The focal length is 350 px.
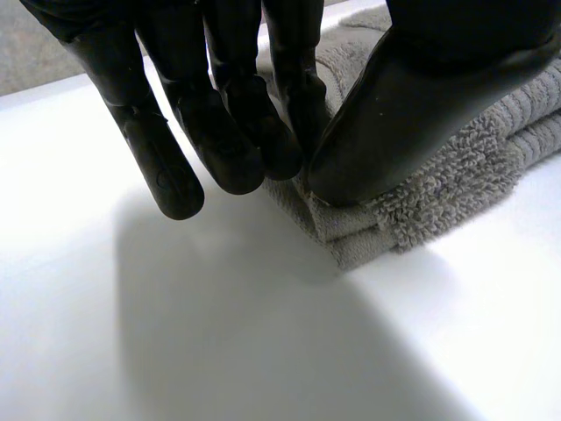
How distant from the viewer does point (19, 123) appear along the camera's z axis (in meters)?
0.376

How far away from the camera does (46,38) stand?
1.710 ft

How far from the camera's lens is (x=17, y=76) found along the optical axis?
529 mm

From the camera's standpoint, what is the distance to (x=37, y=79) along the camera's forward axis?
1.771ft

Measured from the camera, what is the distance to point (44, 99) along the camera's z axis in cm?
43.5

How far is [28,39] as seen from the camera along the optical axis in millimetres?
514

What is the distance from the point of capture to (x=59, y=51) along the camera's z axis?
0.534 meters

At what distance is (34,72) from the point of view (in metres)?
0.535

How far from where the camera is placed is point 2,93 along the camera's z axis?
533mm
